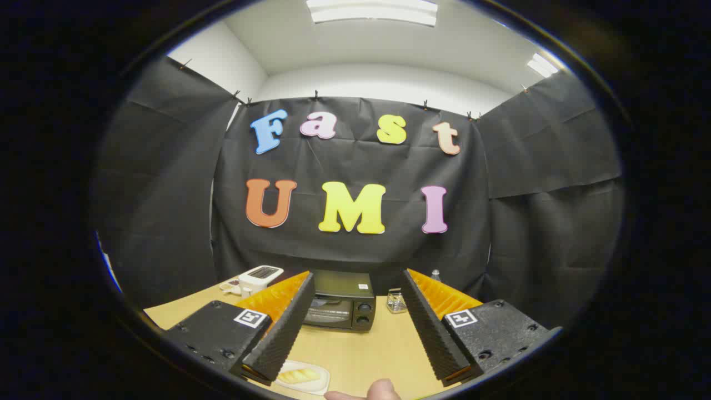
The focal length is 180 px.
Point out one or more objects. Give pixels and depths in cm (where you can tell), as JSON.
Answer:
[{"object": "compact black toaster oven", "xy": [340, 306], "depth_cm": 45.3}, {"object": "light wooden table", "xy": [366, 350]}, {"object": "small white oblong dish", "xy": [319, 381]}, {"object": "white boxy appliance", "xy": [260, 276], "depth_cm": 56.6}]

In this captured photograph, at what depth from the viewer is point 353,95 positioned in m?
1.152

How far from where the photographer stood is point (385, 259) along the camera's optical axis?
2.919 feet

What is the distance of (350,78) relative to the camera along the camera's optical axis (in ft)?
3.936

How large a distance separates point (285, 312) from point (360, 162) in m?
1.027

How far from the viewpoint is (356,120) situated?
42.43 inches

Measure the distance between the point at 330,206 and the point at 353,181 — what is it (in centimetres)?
21.0

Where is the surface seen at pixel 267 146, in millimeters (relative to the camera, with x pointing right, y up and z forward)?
(-619, 465, 1038)

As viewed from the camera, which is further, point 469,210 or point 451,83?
point 451,83

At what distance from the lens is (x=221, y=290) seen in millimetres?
584

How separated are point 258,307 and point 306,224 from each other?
0.885 m

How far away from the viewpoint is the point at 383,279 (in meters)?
0.877

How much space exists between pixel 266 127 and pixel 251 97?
0.580 m

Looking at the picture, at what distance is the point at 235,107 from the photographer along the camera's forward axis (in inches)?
38.02

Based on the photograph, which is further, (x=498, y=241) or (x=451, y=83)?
(x=451, y=83)

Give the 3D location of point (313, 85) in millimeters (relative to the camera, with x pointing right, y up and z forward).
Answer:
(-404, 1187, 1176)

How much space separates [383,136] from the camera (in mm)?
1066

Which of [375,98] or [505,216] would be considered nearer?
[505,216]
